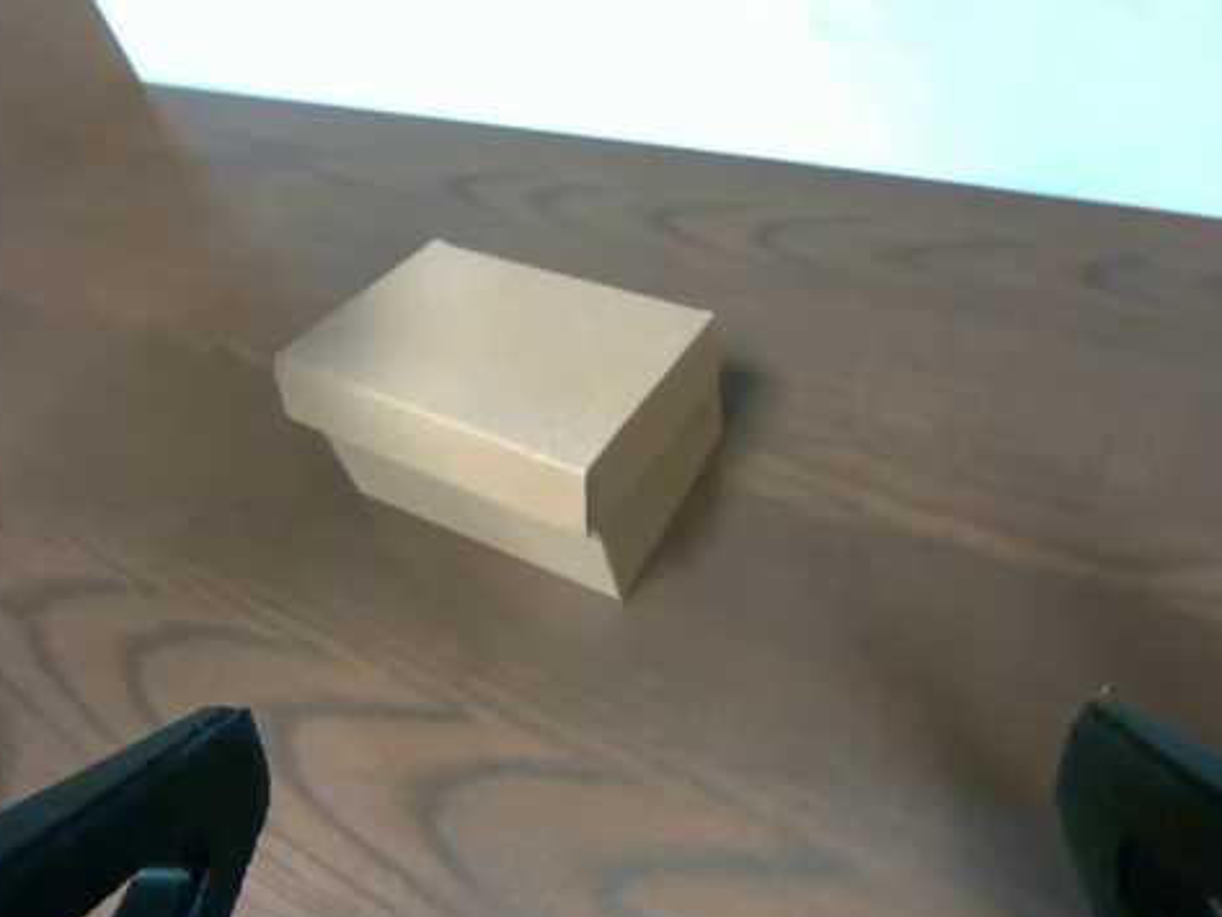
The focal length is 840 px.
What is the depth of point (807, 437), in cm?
52.0
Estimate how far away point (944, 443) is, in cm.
50.6
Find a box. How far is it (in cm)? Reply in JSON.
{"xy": [505, 409], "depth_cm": 40.2}
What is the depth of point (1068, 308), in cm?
56.7
